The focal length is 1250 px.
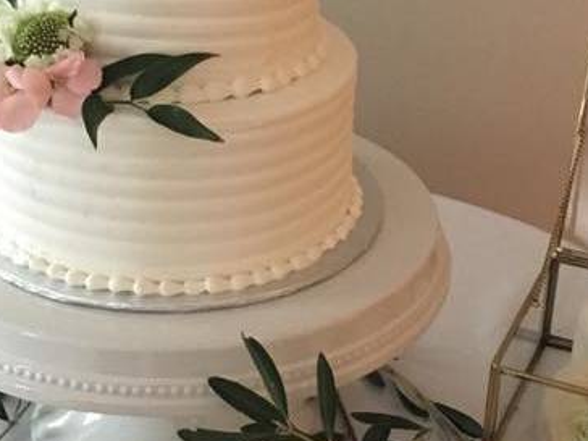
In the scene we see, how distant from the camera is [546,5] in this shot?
150 cm

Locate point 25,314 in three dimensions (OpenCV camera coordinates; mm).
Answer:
(-184, 64, 854)

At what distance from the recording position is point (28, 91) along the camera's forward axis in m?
0.80

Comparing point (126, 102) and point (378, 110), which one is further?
point (378, 110)

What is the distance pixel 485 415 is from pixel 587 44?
2.10 ft

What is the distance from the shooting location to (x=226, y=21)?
0.83 meters

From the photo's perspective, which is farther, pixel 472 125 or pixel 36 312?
pixel 472 125

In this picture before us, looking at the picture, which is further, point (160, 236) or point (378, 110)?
point (378, 110)

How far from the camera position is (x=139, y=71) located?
82 cm

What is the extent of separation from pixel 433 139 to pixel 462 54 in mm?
122

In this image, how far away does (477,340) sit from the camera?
3.95 ft

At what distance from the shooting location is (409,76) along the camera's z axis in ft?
5.11

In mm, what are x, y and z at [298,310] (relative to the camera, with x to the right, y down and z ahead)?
(3, 63, 878)

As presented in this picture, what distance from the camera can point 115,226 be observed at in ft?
2.81

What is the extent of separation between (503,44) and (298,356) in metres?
0.78

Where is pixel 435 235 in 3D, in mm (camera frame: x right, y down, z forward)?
(112, 11, 991)

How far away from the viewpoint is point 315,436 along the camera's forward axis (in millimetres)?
887

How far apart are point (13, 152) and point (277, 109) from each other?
0.19 m

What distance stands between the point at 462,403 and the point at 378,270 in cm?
24

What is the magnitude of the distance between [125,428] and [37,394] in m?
0.16

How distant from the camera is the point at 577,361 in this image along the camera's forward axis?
109cm
